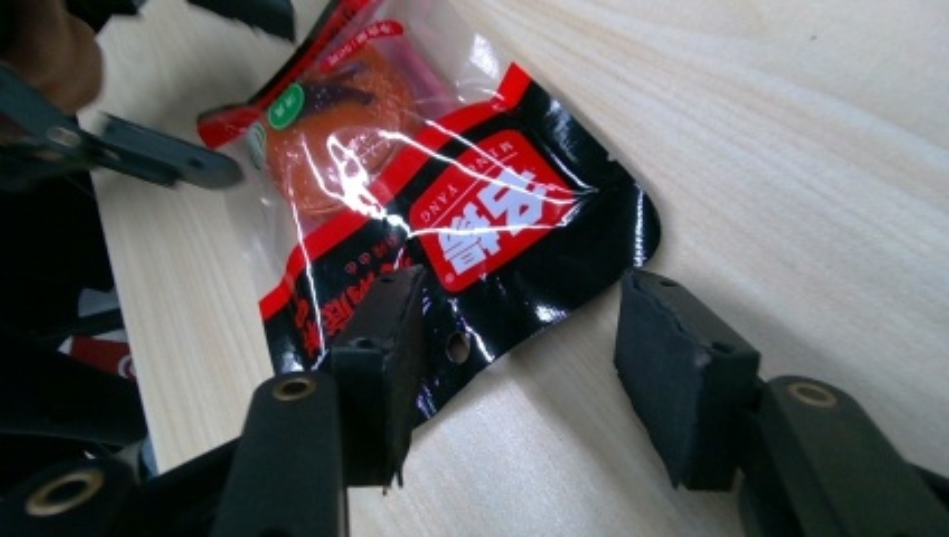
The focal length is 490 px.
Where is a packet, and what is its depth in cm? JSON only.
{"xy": [419, 162], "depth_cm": 14.3}
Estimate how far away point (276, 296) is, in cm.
16.3
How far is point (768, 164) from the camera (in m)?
0.111
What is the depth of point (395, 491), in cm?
13.3
